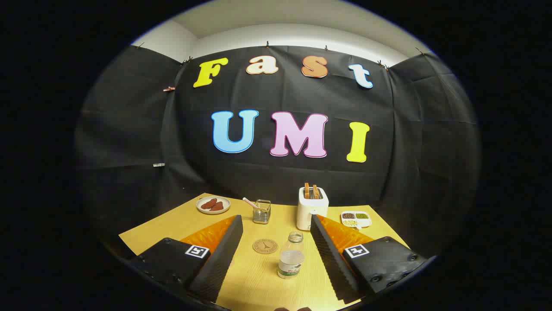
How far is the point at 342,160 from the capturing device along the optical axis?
823 mm

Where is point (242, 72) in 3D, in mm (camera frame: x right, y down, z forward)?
(-272, -735, 809)

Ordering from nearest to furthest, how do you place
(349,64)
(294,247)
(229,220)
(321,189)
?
1. (229,220)
2. (294,247)
3. (321,189)
4. (349,64)

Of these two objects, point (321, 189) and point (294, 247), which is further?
point (321, 189)

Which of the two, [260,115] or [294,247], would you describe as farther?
[260,115]

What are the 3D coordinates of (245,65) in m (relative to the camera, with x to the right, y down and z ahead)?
(-0.258, -0.822, 0.802)

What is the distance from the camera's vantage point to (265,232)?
51.8 centimetres

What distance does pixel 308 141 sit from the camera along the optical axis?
32.35 inches

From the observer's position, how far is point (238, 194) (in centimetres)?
88.6

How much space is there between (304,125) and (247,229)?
27.98 inches

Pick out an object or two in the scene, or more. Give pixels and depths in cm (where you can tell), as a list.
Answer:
- small glass cup (261, 211)
- round cork coaster (264, 245): 41.6 cm
- white toaster (312, 207): 51.0 cm
- wooden table (258, 280)

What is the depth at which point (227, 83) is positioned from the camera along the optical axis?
82.5cm

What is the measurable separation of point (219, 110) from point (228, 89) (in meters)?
0.192

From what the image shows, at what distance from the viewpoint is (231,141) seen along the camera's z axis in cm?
84.8

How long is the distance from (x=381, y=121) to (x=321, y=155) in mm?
556

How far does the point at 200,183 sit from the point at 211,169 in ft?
0.587

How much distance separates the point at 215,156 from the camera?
0.870m

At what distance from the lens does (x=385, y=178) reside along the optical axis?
2.684 feet
